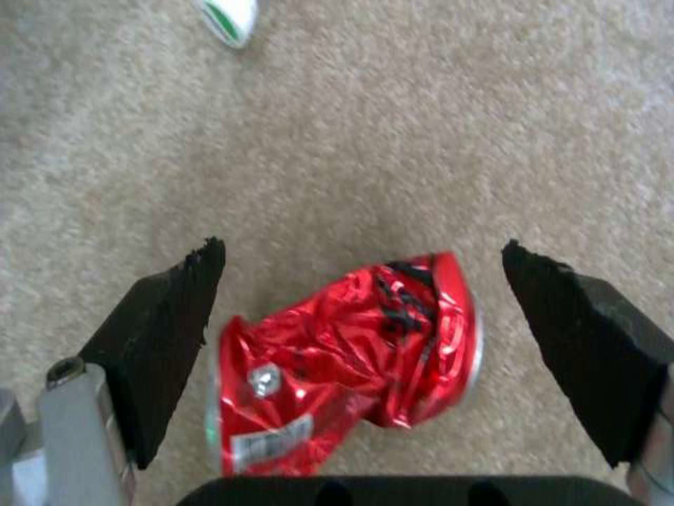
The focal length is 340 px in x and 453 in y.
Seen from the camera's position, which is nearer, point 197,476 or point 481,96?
point 197,476

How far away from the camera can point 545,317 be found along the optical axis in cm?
10.0

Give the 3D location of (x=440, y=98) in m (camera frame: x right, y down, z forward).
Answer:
(0.064, -0.072, 0.210)

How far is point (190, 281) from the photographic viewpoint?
10.1cm

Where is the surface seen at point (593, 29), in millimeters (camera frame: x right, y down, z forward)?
(171, -113, 225)

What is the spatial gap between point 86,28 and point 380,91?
0.587ft

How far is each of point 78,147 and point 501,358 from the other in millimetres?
252

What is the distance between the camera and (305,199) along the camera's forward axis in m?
0.194

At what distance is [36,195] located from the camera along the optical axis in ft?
0.606

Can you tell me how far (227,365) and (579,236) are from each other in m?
0.202

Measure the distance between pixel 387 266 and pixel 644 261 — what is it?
0.543 ft

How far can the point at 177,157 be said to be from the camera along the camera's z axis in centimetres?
19.4

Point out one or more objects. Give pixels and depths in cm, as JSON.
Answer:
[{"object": "crushed red can", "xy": [350, 366], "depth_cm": 14.0}]

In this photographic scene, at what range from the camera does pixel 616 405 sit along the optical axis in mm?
77

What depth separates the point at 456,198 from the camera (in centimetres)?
19.9

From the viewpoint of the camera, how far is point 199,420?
0.173 metres
